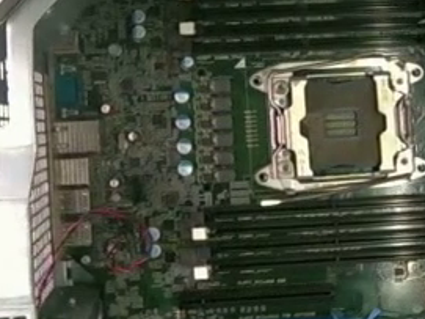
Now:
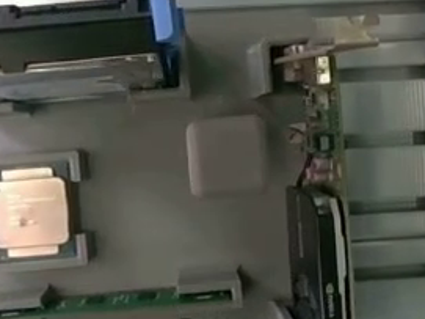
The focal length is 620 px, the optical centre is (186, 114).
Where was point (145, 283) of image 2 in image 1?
out of view
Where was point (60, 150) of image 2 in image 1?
out of view
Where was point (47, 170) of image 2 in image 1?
out of view
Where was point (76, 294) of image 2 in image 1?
out of view
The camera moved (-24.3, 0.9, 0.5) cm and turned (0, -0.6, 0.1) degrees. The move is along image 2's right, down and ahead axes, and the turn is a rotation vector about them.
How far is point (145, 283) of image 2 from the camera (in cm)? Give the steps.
Same point in image 1: out of view, so can't triangulate
Depth ~ 35.9 cm
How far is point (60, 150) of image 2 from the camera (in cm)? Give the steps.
Same point in image 1: out of view, so can't triangulate
Depth ~ 36.1 cm
